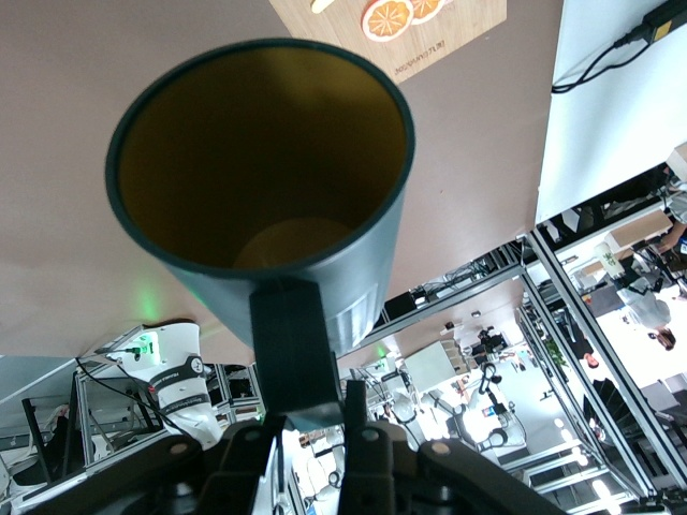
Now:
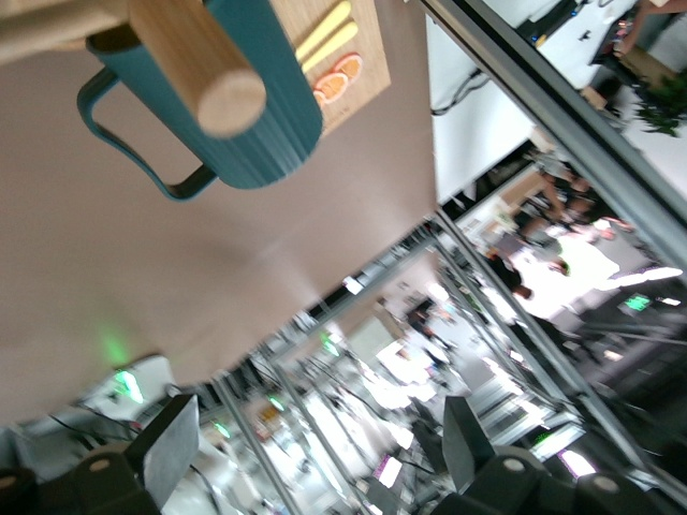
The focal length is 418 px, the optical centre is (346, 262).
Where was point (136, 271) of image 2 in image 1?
hidden
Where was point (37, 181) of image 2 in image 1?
[25, 41]
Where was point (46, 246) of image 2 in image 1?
[49, 143]
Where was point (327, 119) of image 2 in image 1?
[413, 52]
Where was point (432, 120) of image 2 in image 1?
[550, 100]
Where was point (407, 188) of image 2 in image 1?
[501, 190]
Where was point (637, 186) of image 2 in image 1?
out of view
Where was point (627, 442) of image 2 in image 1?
out of view
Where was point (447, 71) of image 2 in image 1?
[584, 30]
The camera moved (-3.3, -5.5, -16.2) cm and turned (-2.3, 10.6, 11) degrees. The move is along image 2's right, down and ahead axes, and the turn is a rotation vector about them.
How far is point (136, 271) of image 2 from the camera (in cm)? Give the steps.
Same point in image 1: hidden, so can't triangulate
Estimated depth ≈ 73.1 cm
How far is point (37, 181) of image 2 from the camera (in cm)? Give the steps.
Same point in image 1: (25, 41)
Lens distortion: small
With the camera's turn undone = (25, 41) rotated by (2.3, -10.6, -11) degrees = (-180, 61)
Parallax in x = -180 − 37 = -217 px
Pixels from centre = -180 − 346 = -526 px
Depth = (focal length × move right − pixels from centre × move ahead) / parallax = (418 × (-3.3) − (-526) × (-16.2)) / (-217) = (-1379.4 − 8521.2) / (-217) = -9900.6 / (-217) = 45.6 cm
